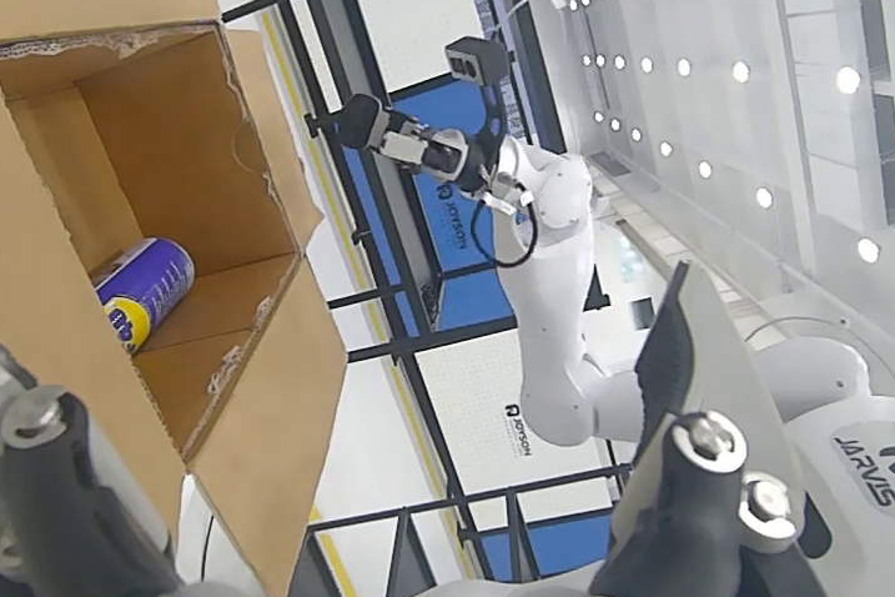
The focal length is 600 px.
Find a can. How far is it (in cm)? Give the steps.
Position in the image: (146, 281)
Endpoints: (113, 264), (170, 311)
Apparent size = sqrt((170 - 113)^2 + (311 - 264)^2) = 74 px
Actual size: about 5.9 cm
Distance from the camera = focal length * actual size / apparent size = 600 * 5.9 / 74 = 47.8 cm
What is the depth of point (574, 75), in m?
6.34
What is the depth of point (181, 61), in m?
0.54
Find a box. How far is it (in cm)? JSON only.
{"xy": [101, 116], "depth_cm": 56.1}
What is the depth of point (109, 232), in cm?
54.9
